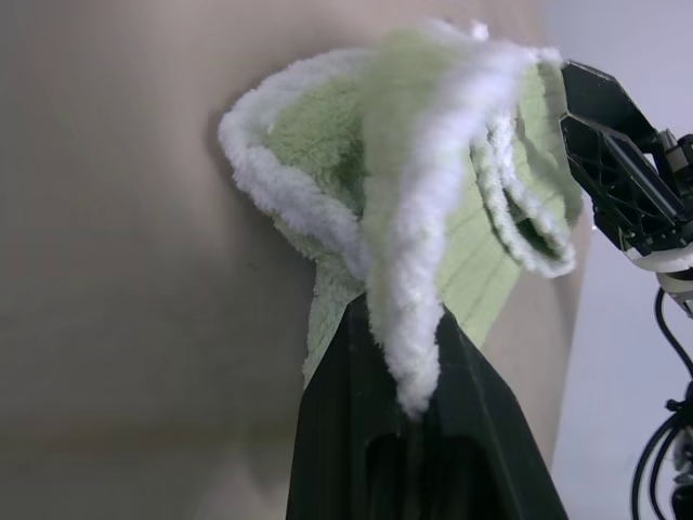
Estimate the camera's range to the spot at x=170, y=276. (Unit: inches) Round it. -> About 4 in.
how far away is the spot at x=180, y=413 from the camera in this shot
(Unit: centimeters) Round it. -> About 9 cm.
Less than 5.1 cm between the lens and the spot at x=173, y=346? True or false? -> false
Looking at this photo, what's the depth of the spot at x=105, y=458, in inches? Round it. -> That's 3 in.
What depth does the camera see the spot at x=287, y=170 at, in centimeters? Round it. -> It's about 10 cm away.
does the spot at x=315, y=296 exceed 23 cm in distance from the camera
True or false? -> false
